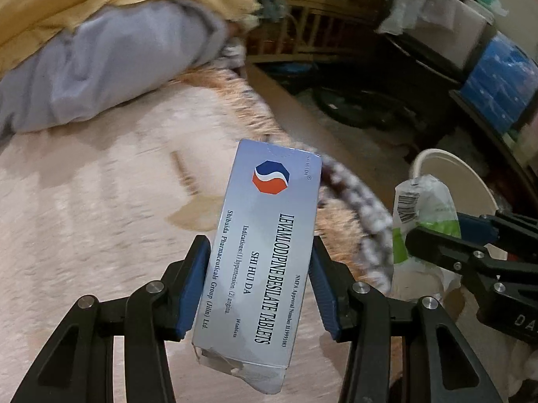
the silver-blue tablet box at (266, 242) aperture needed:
4.4 cm.
